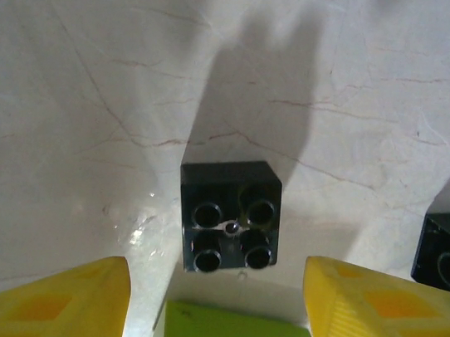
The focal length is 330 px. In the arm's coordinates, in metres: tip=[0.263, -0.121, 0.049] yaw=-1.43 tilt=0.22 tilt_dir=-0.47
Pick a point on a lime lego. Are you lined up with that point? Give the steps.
Lime lego: at (235, 334)
Spot straight below the gripper: (211, 251)
Error right in the image ≈ 0.010 m
Error up in the image ≈ -0.042 m
Image right, in the arm's axes = (cos(yaw), sin(yaw)) = (cos(-1.43), sin(-1.43)) = (0.140, -0.990)
Image up, in the arm's axes = (-sin(yaw), cos(yaw)) = (0.990, 0.140)
Move = error right × image right + error up × image up = 0.010 × (0.140, -0.990) + (-0.042) × (0.990, 0.140) = (-0.040, -0.016) m
Goal = tip + move = (0.263, -0.121) + (-0.040, -0.016) = (0.223, -0.137) m
Distance to move = √((-0.040)² + (-0.016)²) = 0.043 m
Lined up (within 0.02 m)? 0.043 ≥ 0.02, so no
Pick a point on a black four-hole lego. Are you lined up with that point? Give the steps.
Black four-hole lego: at (231, 227)
Spot straight below the gripper: (211, 251)
Error right in the image ≈ 0.007 m
Error up in the image ≈ 0.006 m
Image right, in the arm's axes = (cos(yaw), sin(yaw)) = (cos(-1.43), sin(-1.43)) = (0.140, -0.990)
Image up, in the arm's axes = (-sin(yaw), cos(yaw)) = (0.990, 0.140)
Move = error right × image right + error up × image up = 0.007 × (0.140, -0.990) + 0.006 × (0.990, 0.140) = (0.007, -0.006) m
Goal = tip + move = (0.263, -0.121) + (0.007, -0.006) = (0.270, -0.127) m
Distance to move = √(0.007² + (-0.006)²) = 0.009 m
Lined up (within 0.02 m)? 0.009 < 0.02, so yes
